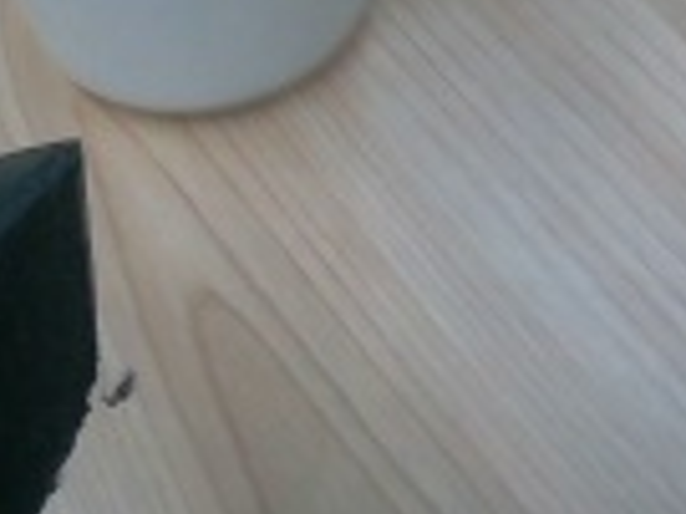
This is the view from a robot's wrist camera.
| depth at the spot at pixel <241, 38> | 18.4cm. |
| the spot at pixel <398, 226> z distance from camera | 18.5cm. |
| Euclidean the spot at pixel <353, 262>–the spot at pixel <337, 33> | 4.5cm. |
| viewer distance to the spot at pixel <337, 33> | 19.9cm. |
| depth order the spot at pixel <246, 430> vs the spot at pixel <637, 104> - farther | The spot at pixel <637, 104>. |
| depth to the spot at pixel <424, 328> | 17.4cm. |
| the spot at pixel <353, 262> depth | 18.2cm. |
